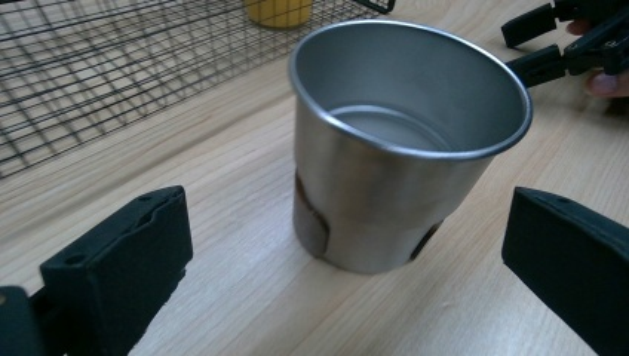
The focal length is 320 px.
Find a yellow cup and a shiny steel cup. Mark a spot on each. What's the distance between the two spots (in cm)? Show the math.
Yellow cup: at (291, 18), depth ≈ 28.4 cm
Shiny steel cup: at (413, 104), depth ≈ 14.5 cm
Difference across the image ≈ 12.6 cm
Depth difference = 28.4 - 14.5 = 13.9 cm
Distance = √(difference across the image² + depth difference²) = √(12.6² + 13.9²) = 18.8 cm
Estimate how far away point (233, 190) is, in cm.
17.5
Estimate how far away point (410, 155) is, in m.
0.082
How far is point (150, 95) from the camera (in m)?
0.217
